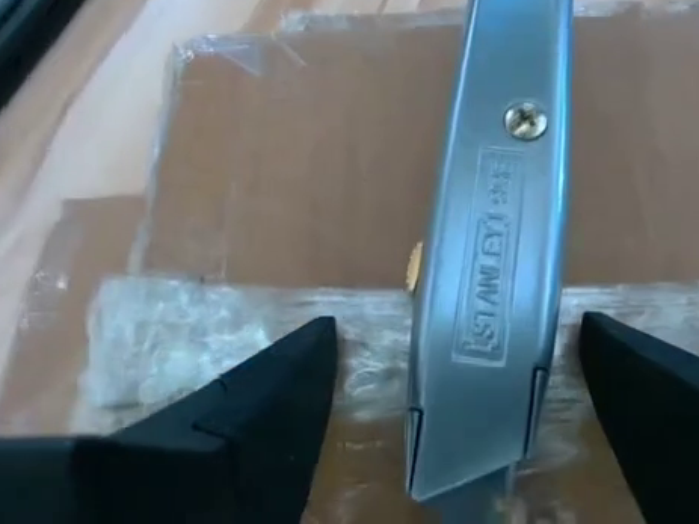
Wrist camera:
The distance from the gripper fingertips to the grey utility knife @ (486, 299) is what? 1.7 centimeters
